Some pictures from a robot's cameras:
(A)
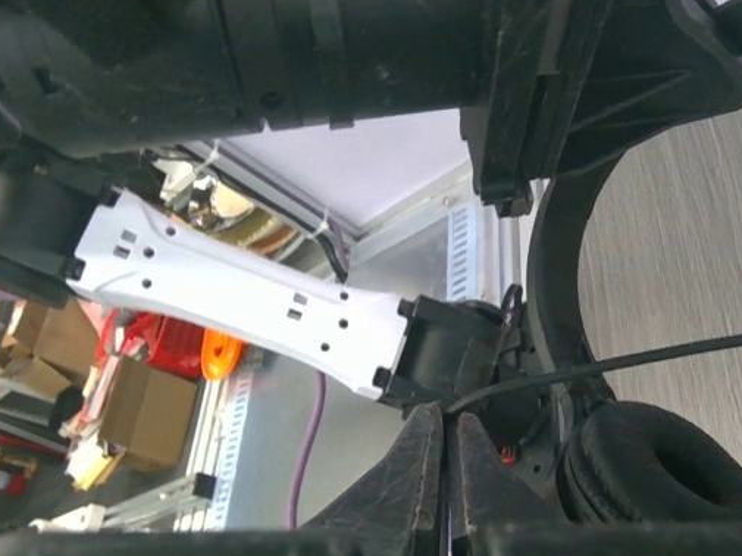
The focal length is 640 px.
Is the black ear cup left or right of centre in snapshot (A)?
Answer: right
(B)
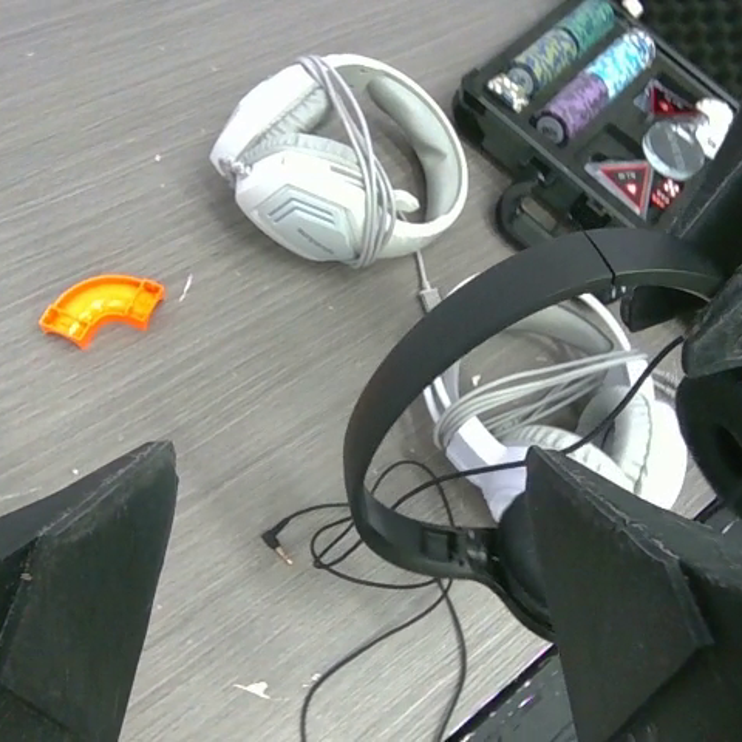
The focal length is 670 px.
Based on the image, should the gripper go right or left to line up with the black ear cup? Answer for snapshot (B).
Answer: right
